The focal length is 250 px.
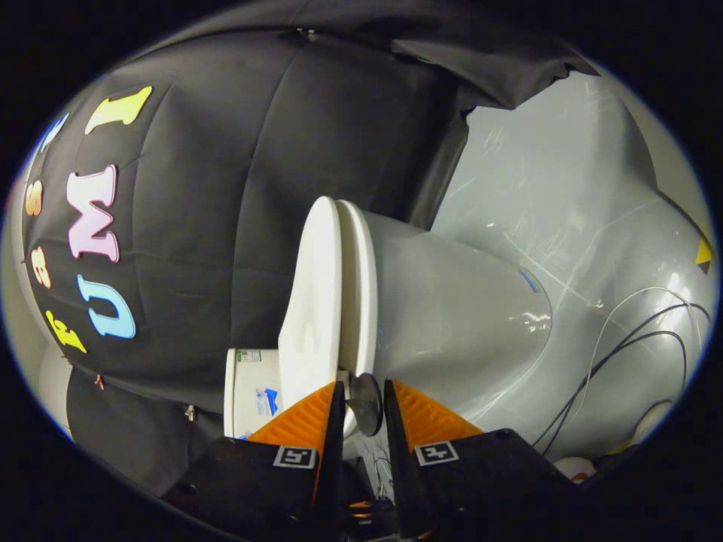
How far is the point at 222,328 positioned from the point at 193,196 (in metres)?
0.53

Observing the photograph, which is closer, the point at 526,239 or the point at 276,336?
the point at 526,239

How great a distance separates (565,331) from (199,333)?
3.526 feet

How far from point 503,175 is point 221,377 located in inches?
53.05

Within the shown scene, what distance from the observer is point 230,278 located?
2.297 ft

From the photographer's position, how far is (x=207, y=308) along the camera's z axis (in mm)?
721

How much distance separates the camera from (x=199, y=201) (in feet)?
1.84

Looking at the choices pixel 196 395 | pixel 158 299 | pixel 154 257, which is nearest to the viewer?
pixel 154 257

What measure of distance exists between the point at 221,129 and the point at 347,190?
0.43 meters

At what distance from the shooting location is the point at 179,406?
905 mm

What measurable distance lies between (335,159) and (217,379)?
1.12m

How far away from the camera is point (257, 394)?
0.45m

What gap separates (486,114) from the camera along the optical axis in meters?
0.58

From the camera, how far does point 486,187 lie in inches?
22.54

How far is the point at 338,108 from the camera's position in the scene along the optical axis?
21.24 inches

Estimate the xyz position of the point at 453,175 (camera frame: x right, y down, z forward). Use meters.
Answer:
(0.294, -0.353, 0.699)

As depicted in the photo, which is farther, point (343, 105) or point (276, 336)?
point (276, 336)

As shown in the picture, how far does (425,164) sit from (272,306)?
0.73 meters

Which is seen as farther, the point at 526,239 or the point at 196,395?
the point at 196,395

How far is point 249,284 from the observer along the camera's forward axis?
730mm

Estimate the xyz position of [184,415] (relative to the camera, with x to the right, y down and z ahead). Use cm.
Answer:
(-103.8, 94.8, 89.7)

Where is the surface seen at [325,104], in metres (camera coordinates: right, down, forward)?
(-0.097, -0.527, 0.523)

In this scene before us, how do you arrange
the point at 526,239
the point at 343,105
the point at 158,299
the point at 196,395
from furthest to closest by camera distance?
the point at 196,395 → the point at 158,299 → the point at 343,105 → the point at 526,239
